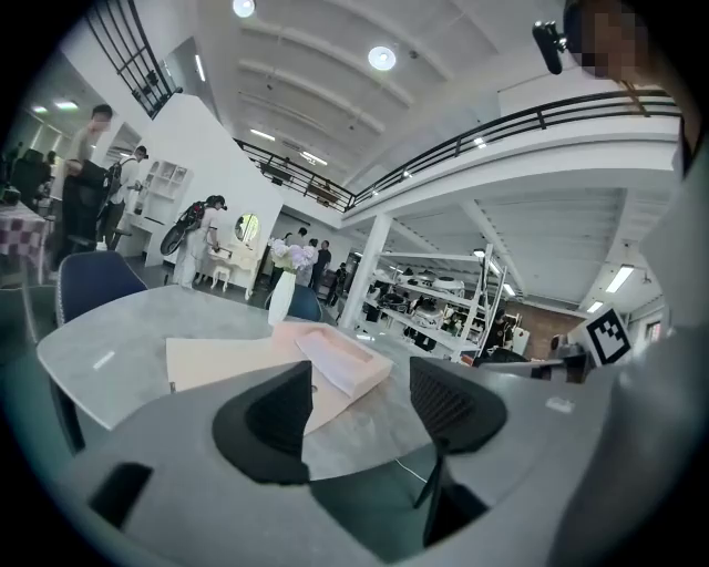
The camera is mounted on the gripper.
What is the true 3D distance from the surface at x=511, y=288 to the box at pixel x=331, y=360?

Approximately 5.65m.

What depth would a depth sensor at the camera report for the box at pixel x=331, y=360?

Approximately 0.44m.

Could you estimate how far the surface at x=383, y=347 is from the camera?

Approximately 0.83m.

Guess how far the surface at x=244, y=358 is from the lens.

Approximately 0.33m.

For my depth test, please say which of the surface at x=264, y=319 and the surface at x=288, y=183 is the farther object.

The surface at x=288, y=183.

